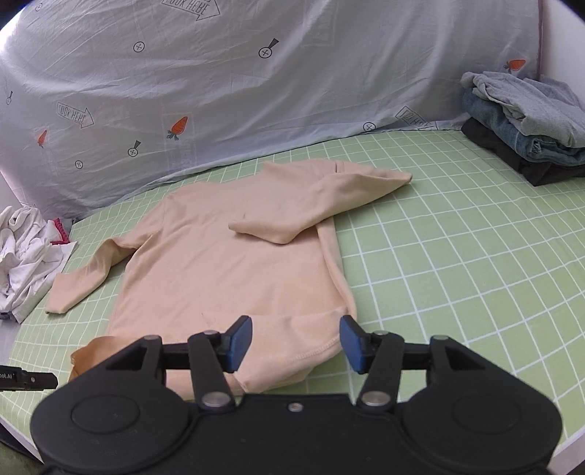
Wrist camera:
> Find how much deeper the spot at column 204, row 97 is than the spot at column 355, row 466 in this image. [m] A rough figure will do. Return JSON.
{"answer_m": 0.48}
> Find how much deeper the spot at column 433, row 48 is than the spot at column 306, row 378 in this image. [m] A rough figure will do. Return JSON.
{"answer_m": 0.18}
> Find how much deeper the spot at column 270, row 190 is than the spot at column 121, row 297 in this image. [m] A rough figure will do. Return JSON.
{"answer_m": 0.12}
> From where this photo was taken, how far away is the spot at column 289, row 32 (m)? A rough figure will do. Return JSON.
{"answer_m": 0.44}
> If you measured straight from the spot at column 289, row 32 to the spot at column 306, row 378 with a ruler, what would you get (m)? A rough figure will do. Return JSON.
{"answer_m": 0.62}
